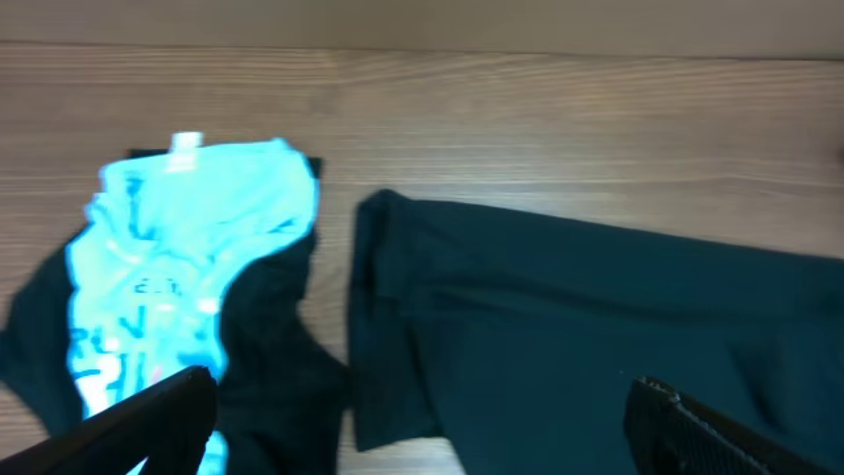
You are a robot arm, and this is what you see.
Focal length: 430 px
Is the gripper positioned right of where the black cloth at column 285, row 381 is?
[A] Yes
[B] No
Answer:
A
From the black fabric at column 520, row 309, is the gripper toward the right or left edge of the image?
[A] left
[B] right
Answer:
A
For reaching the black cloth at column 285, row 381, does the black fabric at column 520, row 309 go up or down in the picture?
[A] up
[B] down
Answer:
B
